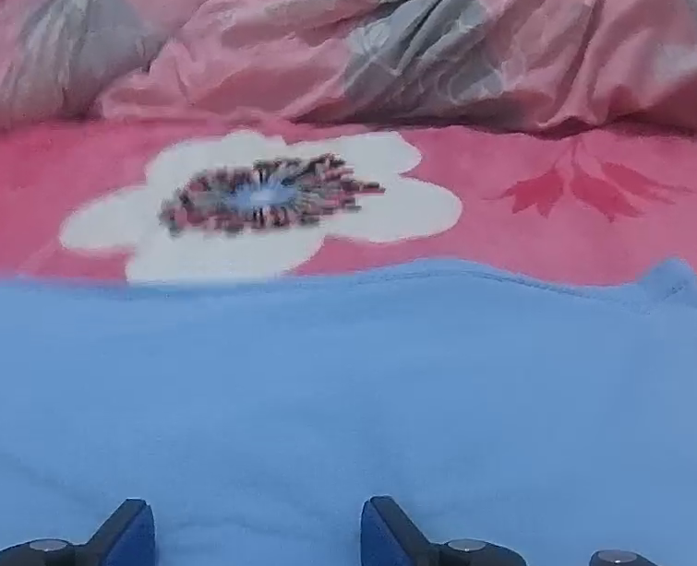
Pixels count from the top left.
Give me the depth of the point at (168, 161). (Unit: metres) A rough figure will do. Approximately 0.49 m
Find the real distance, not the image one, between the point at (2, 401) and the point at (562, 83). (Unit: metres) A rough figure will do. Approximately 0.46 m
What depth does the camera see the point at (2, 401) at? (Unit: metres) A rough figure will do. Approximately 0.21 m
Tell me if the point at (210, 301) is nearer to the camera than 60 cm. Yes
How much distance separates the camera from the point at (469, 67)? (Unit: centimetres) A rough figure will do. Approximately 51 cm
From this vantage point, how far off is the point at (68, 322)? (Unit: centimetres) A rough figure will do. Approximately 26 cm
